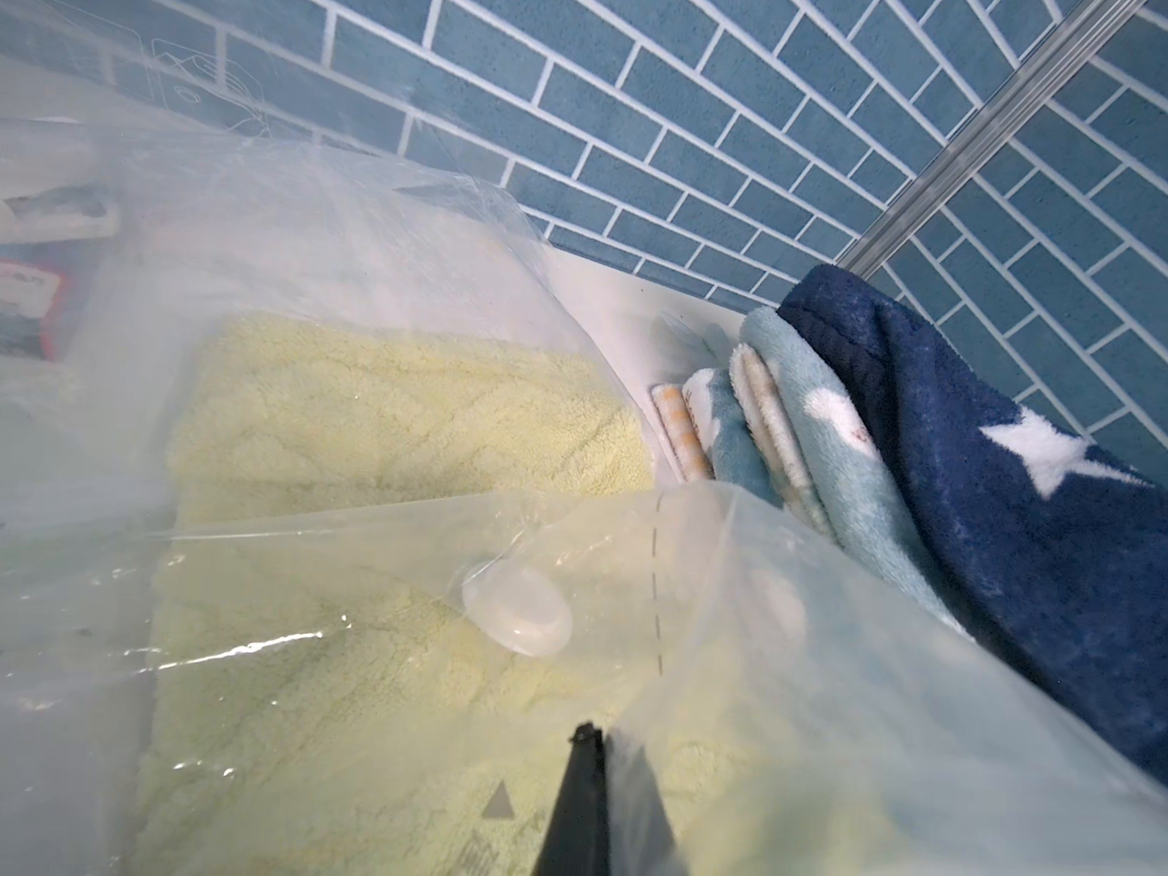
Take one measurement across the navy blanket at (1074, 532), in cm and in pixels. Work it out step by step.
True size ≈ 12.3 cm
Opposite edges: (985, 646), (1127, 466)
Size in pixels = √((1127 - 985)² + (646 - 466)²) = 229 px
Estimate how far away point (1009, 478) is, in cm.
28.0
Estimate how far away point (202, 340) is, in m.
0.248
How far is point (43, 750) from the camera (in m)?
0.157
